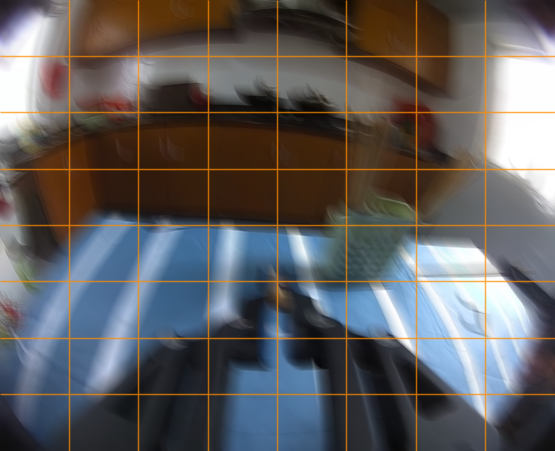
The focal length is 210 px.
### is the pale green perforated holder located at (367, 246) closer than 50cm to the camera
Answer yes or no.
yes

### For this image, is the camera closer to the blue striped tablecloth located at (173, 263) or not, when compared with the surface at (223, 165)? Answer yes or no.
yes

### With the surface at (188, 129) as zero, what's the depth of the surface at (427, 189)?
Around 35.4cm, I think.

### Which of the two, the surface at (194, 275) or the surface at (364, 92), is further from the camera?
The surface at (364, 92) is farther.

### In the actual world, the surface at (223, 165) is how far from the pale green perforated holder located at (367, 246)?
Around 120.9cm.

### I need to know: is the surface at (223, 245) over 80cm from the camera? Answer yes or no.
no

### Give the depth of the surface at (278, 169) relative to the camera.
About 135.6cm from the camera.

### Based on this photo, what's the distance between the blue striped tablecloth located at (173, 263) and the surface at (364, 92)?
Straight line: 202.9cm.

